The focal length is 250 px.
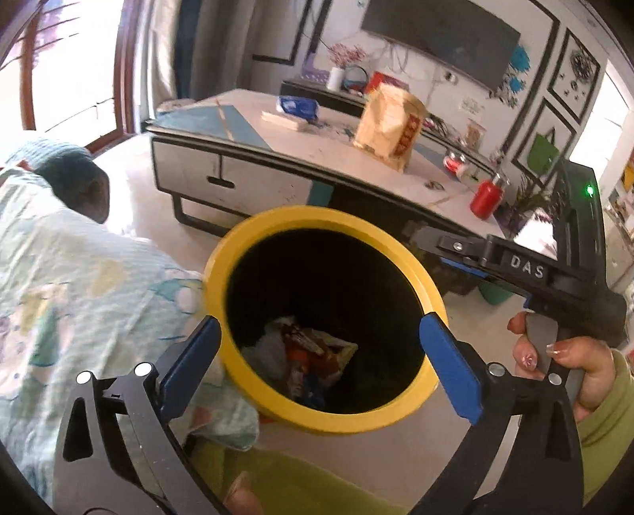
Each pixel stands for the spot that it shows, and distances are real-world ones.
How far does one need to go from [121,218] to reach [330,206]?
38.48 inches

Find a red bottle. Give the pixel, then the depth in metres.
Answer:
(485, 198), 0.665 metres

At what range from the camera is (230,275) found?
23.5cm

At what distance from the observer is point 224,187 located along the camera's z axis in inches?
28.80

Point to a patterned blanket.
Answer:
(79, 285)

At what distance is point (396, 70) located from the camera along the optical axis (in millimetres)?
1529

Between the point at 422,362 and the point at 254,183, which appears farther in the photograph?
the point at 254,183

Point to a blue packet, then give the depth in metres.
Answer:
(298, 106), 0.811 metres

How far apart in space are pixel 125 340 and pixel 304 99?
1.000m

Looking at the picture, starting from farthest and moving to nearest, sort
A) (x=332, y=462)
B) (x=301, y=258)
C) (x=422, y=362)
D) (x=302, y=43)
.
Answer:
(x=302, y=43) → (x=332, y=462) → (x=301, y=258) → (x=422, y=362)

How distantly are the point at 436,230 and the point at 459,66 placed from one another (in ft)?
7.097

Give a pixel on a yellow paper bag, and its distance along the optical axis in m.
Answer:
(389, 122), 0.641 m

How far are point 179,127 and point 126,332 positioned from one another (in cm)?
75.8

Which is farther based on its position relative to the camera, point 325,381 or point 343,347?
point 343,347

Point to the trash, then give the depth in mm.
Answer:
(314, 357), 361 mm

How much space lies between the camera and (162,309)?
5.33 inches

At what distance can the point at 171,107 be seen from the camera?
1.230 m

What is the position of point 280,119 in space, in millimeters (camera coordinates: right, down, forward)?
(-125, -474, 740)

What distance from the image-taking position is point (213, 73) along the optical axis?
60.84 inches

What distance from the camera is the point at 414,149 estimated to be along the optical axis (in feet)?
3.262

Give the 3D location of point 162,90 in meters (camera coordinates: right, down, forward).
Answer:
(-1.134, -1.213, 1.215)

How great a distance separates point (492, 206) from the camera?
66.6 cm

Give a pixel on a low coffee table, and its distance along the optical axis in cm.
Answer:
[278,158], 61.8 cm
